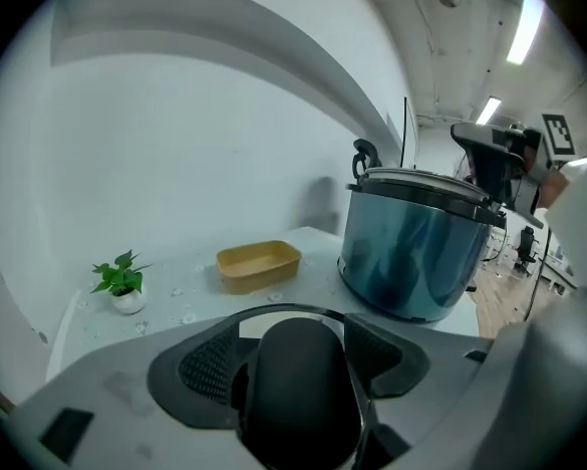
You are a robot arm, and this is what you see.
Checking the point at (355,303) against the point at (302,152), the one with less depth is the point at (355,303).
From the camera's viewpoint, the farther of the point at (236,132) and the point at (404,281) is the point at (236,132).
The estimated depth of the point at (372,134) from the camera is 1.109 m.
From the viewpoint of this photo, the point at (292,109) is 0.522 m away.
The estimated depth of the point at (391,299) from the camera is 0.191 m.
